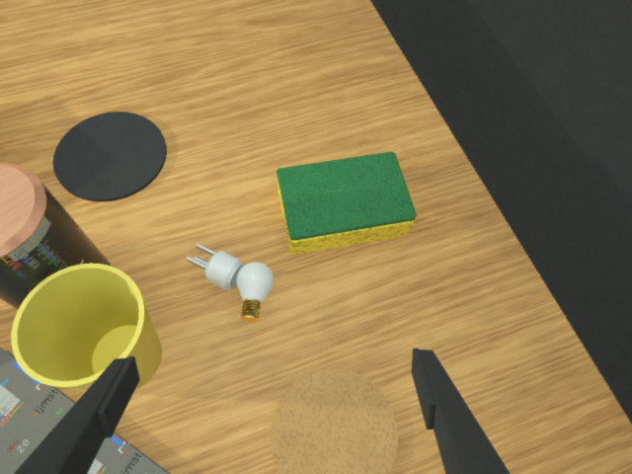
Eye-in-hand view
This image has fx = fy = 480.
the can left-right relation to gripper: left
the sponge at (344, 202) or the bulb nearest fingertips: the bulb
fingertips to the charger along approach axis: 8.1 inches
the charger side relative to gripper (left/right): left
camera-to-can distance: 10.1 inches
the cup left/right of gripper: left
